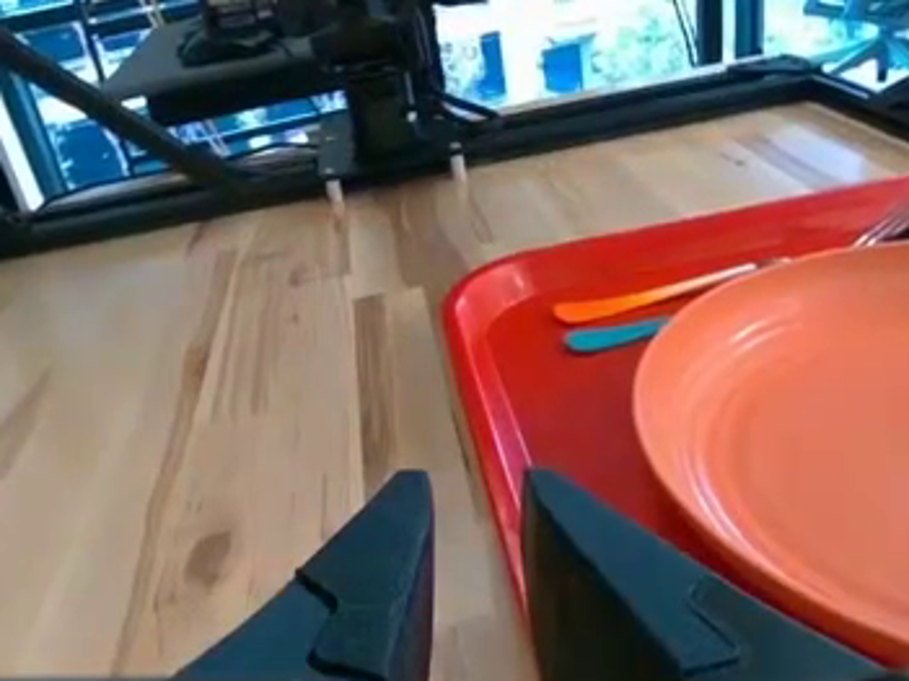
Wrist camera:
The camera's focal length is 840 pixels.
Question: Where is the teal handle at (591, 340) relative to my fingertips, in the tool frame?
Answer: 85 millimetres to the right; 85 millimetres down; 308 millimetres forward

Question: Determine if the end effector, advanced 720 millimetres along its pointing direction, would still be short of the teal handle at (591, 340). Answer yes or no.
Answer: no

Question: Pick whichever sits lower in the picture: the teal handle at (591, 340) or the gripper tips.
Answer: the gripper tips

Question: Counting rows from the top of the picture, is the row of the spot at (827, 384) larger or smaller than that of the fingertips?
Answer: smaller

